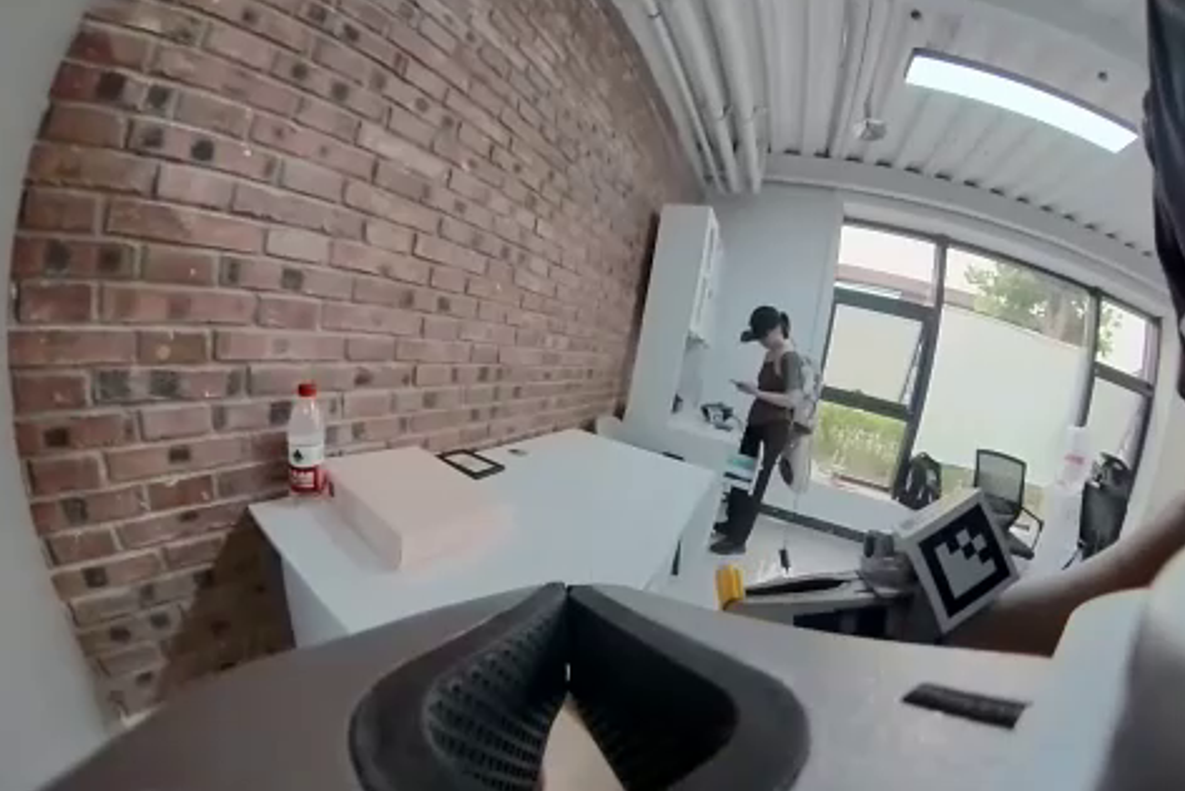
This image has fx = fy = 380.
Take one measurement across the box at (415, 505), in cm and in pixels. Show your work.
Physical size ≈ 27.7 cm
Edges: (343, 518), (491, 493)
Size in the image = √((491 - 343)² + (518 - 493)²) = 150 px
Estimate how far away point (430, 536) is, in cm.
56.3
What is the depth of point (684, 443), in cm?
196.1
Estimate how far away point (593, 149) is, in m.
1.30
